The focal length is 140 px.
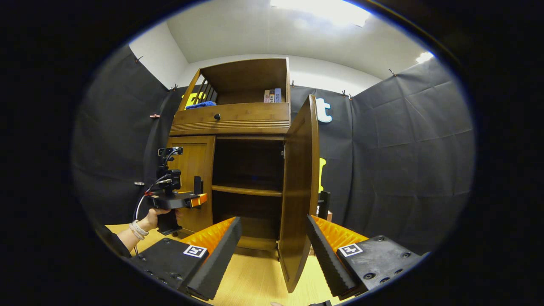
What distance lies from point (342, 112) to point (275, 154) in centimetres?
80.6

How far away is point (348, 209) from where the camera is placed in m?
0.945

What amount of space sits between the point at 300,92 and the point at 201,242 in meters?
1.347

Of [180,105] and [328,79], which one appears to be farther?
[328,79]

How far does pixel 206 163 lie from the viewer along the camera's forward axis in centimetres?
49.6

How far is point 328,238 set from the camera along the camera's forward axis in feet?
0.286

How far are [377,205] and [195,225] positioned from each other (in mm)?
1092

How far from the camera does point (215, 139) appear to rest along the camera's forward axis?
1.702 ft

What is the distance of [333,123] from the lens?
3.488ft

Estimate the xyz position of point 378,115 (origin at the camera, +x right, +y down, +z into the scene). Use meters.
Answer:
(0.805, -0.346, 0.758)

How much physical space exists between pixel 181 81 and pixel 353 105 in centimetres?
223.6

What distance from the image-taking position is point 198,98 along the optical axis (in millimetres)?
836

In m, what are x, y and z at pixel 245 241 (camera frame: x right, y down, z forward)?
(-0.141, 0.491, 0.553)

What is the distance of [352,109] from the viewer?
1.062m

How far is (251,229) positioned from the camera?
2.284ft

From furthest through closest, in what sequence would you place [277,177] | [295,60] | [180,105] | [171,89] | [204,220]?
[295,60] > [171,89] > [277,177] > [180,105] > [204,220]

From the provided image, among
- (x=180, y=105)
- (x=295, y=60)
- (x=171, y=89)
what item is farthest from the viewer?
(x=295, y=60)

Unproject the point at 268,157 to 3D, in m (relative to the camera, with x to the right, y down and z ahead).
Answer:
(-0.028, 0.013, 0.855)

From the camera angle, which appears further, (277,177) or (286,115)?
(277,177)

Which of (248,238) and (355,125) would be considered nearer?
(248,238)

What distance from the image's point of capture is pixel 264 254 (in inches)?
20.01

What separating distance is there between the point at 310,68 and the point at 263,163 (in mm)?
1530

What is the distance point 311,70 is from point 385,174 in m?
1.544
